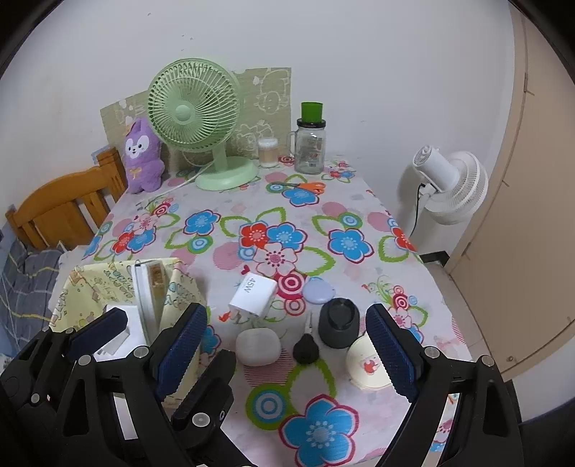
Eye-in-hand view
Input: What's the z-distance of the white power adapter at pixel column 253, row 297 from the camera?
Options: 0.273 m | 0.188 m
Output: 0.273 m
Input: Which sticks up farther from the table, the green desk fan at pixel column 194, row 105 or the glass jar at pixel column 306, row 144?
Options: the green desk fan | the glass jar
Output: the green desk fan
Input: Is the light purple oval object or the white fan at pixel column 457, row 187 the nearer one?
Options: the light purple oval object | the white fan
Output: the light purple oval object
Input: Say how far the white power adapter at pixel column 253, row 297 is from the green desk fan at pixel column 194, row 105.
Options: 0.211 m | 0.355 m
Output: 0.355 m
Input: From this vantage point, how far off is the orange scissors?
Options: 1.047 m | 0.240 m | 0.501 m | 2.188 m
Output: 0.501 m
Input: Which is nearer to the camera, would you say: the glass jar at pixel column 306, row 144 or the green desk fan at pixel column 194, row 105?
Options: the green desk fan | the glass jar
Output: the green desk fan
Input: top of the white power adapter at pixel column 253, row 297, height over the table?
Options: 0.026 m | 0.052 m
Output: 0.026 m
